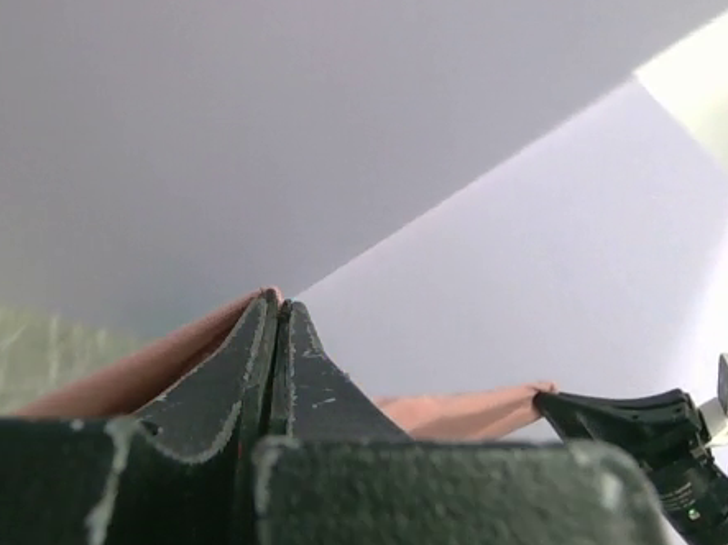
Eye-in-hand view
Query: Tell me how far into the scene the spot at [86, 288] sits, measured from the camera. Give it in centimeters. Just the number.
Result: 83.4
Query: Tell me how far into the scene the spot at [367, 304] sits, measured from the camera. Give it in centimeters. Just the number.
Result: 108.2
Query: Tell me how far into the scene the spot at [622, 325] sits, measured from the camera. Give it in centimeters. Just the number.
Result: 93.4
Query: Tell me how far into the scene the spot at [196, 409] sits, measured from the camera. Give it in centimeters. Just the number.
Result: 8.2
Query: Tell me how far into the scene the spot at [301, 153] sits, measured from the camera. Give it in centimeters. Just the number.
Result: 80.0
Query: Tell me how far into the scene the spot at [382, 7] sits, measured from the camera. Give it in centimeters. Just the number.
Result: 65.5
